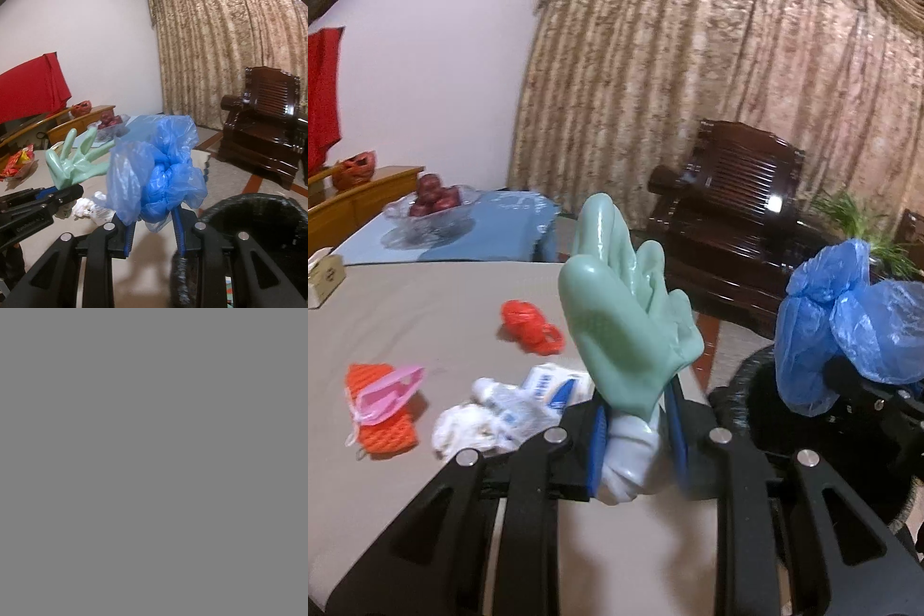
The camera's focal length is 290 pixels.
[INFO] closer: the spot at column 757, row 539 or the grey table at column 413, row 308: spot at column 757, row 539
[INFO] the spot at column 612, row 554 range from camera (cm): 18
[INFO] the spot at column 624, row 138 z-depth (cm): 193
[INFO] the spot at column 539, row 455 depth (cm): 7
